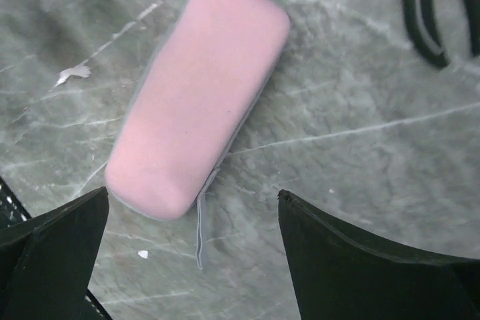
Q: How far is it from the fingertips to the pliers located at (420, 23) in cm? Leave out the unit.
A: 21.1
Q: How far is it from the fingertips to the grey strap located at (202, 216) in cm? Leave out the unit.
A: 12.1
